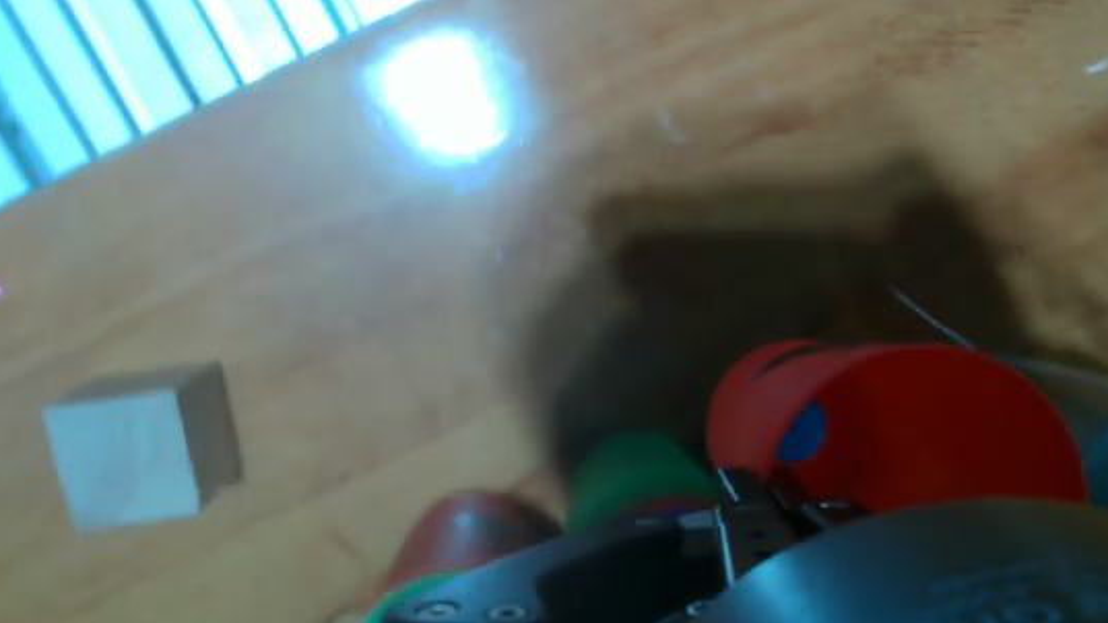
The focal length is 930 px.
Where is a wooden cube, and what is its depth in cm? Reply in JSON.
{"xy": [139, 428], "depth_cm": 33.8}
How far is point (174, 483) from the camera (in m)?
0.343
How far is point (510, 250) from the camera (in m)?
0.392
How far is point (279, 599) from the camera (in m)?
0.405
